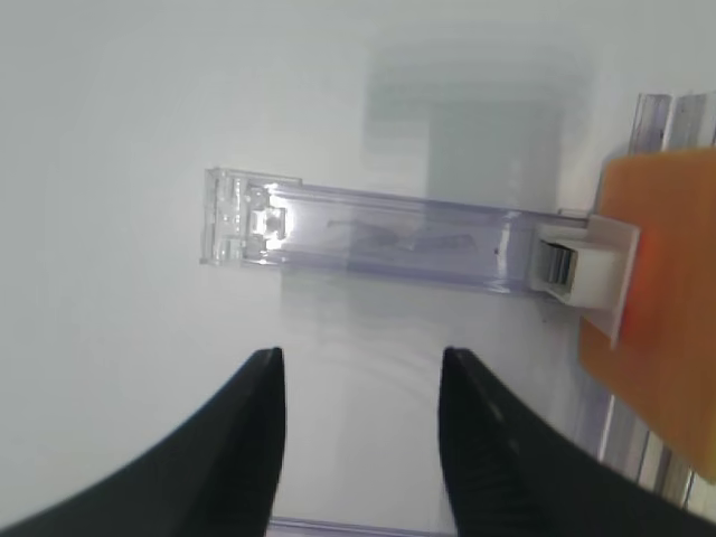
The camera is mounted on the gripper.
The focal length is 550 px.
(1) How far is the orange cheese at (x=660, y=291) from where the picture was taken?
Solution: Somewhere near 16.0 centimeters.
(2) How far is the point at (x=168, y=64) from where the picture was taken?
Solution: Somewhere near 21.6 centimeters.
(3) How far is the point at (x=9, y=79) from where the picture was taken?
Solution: Somewhere near 21.8 centimeters.
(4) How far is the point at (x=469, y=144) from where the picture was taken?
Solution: Somewhere near 21.8 centimeters.
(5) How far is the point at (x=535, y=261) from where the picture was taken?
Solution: Somewhere near 22.2 centimeters.
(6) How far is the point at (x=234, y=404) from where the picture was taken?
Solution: Somewhere near 9.0 centimeters.
